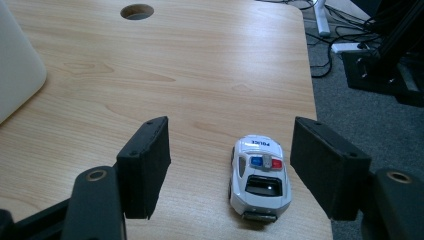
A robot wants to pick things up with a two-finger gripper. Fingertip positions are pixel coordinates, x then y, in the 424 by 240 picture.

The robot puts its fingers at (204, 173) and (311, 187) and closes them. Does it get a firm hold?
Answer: Yes

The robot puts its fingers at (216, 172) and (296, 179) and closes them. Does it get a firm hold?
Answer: Yes

